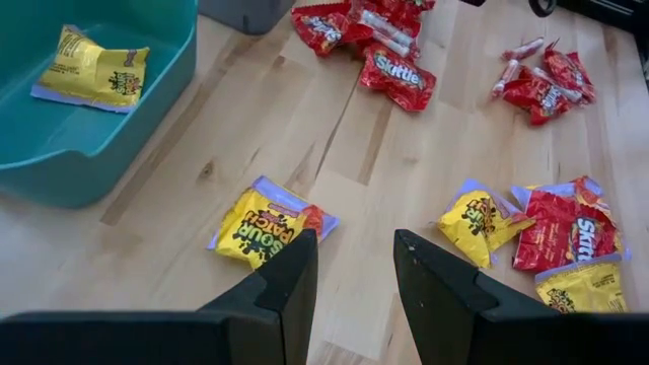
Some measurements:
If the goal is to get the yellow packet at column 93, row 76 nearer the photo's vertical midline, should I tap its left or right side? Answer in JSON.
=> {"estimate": "left"}
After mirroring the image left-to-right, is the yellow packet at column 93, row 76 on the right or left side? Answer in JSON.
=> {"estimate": "right"}
